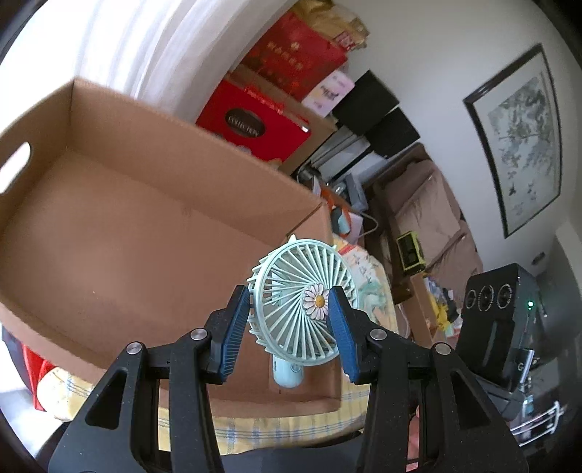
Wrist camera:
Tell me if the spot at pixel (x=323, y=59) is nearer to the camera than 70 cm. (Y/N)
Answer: Y
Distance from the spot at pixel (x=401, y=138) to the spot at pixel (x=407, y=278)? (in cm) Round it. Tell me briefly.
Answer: Just about 59 cm.
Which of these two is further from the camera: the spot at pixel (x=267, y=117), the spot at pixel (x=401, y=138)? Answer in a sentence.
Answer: The spot at pixel (x=401, y=138) is the more distant one.
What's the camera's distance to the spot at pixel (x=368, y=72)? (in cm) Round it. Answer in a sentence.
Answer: The depth is 62 cm.
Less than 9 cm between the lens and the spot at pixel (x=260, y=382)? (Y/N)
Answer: N
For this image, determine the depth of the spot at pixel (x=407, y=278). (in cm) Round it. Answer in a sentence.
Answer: Its depth is about 73 cm.
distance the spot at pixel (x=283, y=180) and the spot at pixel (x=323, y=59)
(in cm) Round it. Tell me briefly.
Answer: Roughly 48 cm.
